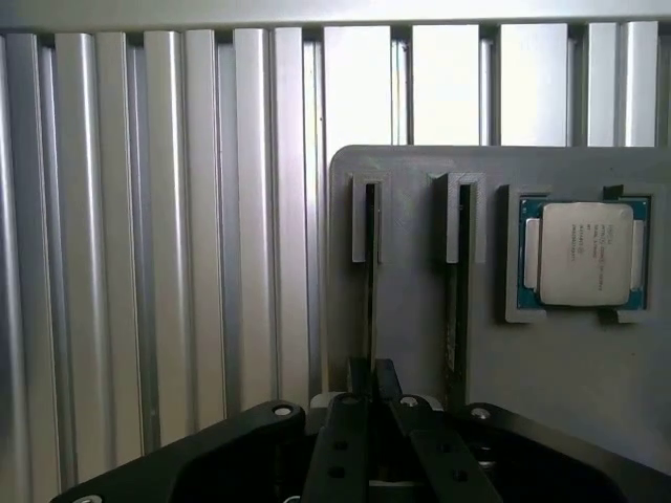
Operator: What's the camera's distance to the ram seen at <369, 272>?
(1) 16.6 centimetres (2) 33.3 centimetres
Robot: (1)
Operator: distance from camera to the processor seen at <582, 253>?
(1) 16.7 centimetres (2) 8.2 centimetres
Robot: (1)
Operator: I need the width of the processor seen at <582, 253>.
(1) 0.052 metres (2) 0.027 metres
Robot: (1)
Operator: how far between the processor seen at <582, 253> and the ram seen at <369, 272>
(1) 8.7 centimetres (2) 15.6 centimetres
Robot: (1)
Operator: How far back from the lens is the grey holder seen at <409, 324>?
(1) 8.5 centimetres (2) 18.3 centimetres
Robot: (2)
